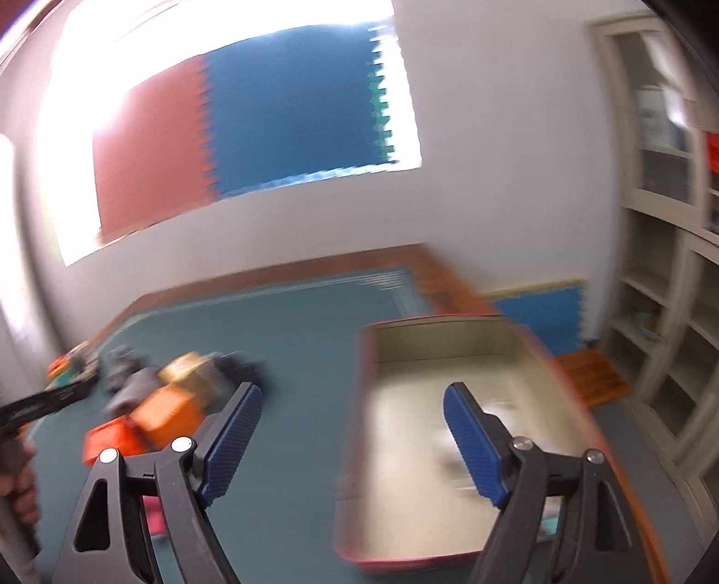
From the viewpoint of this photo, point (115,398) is 0.253 m away.
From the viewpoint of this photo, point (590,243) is 0.858 m away.
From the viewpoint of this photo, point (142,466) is 0.051 m away.
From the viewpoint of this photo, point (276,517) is 0.170 m away.
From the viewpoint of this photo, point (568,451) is 0.156 m away.
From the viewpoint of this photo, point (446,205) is 0.791 m away.
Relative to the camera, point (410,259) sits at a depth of 0.704 m.
